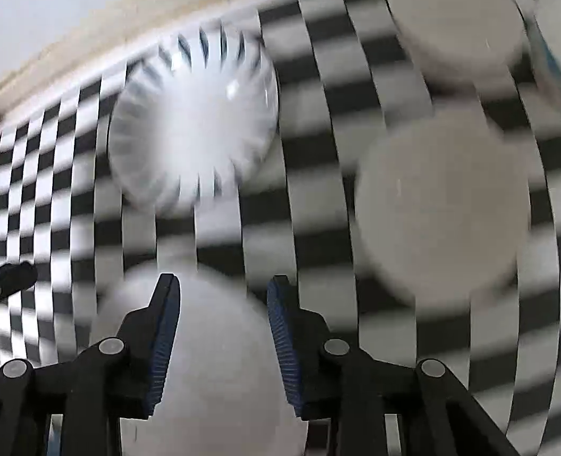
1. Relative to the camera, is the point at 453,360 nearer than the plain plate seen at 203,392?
yes
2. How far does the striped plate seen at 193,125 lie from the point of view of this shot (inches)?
10.8 inches
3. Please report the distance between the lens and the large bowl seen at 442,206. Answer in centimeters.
16.7 centimeters
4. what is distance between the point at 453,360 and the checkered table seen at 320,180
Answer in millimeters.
169 millimeters
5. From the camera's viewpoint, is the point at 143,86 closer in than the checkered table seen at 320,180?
no
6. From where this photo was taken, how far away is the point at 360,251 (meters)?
0.229 meters
